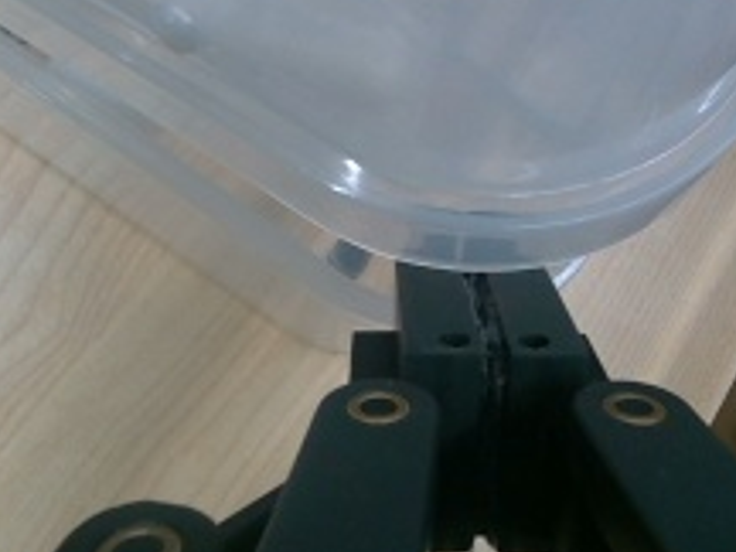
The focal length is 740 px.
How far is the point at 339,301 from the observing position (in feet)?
0.724

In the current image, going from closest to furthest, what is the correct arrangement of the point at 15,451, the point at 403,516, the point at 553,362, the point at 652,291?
the point at 403,516 < the point at 553,362 < the point at 15,451 < the point at 652,291

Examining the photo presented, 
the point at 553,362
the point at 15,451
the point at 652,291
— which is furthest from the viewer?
the point at 652,291

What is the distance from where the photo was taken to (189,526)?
0.063m

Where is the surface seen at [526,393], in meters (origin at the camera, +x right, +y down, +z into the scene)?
(0.019, 0.014, 0.085)

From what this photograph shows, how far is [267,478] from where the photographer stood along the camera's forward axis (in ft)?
0.700

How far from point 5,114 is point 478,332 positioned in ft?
0.564

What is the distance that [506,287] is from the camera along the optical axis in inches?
4.14

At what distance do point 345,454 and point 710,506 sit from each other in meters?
0.033

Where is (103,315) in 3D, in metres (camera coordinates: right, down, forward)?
(-0.075, 0.011, 0.215)

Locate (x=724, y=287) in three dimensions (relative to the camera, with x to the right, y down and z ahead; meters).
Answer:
(0.123, 0.004, 0.248)

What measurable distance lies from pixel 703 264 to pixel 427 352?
19.5 cm

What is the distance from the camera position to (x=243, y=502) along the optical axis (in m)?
0.211

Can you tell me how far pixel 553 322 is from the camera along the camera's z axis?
9.3cm

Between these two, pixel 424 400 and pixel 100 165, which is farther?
pixel 100 165

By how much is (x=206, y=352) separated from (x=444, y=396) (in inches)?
5.62

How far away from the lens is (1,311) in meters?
0.211

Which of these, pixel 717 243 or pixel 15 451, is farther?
pixel 717 243

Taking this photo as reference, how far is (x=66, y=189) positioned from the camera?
221 millimetres

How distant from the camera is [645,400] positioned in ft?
0.254

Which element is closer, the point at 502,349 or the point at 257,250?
the point at 502,349

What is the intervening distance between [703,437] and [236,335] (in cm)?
16.5

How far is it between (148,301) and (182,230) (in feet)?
0.076
